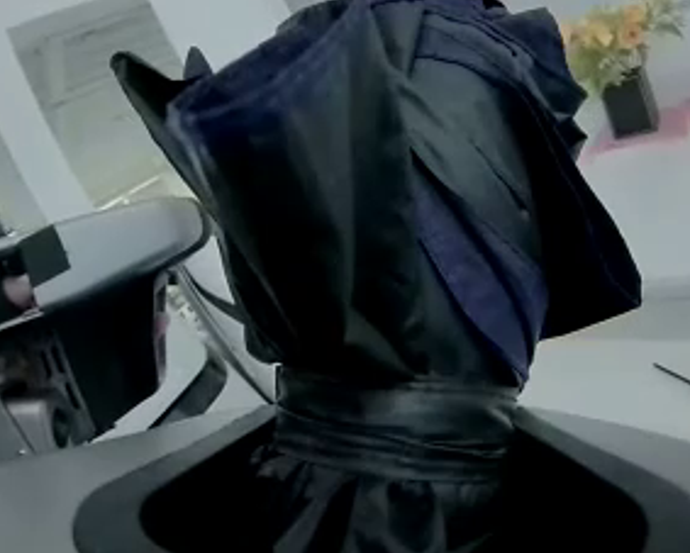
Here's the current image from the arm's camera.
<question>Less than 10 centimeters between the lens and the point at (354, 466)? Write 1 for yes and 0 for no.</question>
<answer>1</answer>
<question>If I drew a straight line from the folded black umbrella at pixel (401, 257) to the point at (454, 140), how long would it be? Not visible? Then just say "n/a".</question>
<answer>3.3 centimeters</answer>
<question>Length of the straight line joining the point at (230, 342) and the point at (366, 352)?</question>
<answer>140.6 centimeters</answer>
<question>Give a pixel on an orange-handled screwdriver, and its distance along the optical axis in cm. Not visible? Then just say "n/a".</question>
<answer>n/a</answer>
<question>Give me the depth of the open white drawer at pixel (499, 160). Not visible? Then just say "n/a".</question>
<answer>n/a</answer>
